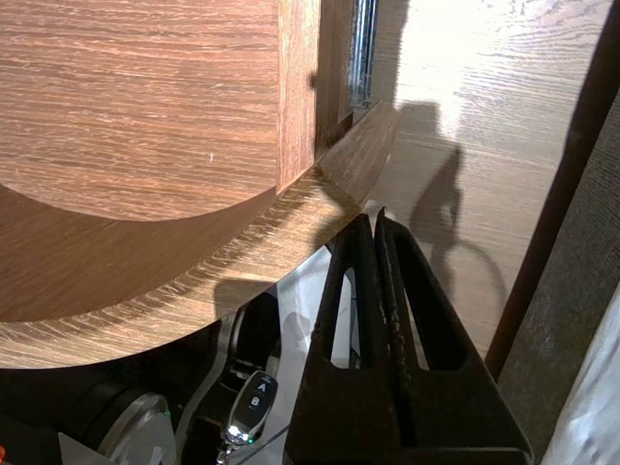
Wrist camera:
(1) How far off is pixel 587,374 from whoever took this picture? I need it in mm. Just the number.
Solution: 375
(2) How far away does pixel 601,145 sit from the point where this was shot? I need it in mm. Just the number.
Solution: 488
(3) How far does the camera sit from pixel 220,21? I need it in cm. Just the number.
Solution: 20.2
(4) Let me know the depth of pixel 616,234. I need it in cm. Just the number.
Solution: 39.9
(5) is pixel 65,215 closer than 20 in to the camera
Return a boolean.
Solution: True
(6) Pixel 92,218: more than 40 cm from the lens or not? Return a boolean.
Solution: False
